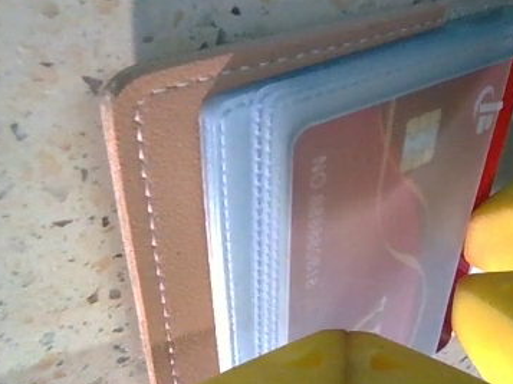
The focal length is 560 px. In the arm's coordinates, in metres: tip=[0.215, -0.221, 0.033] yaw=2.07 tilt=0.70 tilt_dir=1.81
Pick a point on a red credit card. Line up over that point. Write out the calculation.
Red credit card: at (387, 173)
Spot straight below the gripper: (304, 318)
Error right in the image ~ 0.019 m
Error up in the image ~ 0.024 m
Image right, in the arm's axes = (cos(yaw), sin(yaw)) = (cos(2.07), sin(2.07)) = (-0.479, 0.878)
Image up, in the arm's axes = (-sin(yaw), cos(yaw)) = (-0.878, -0.479)
Move = error right * image right + error up * image up = 0.019 * (-0.479, 0.878) + 0.024 * (-0.878, -0.479) = (-0.030, 0.005) m
Target = tip + move = (0.215, -0.221) + (-0.030, 0.005) = (0.185, -0.216) m
Distance to move = sqrt((-0.030)**2 + 0.005**2) = 0.030 m
Lined up before the move (within 0.02 m)? 0.030 >= 0.02, so no
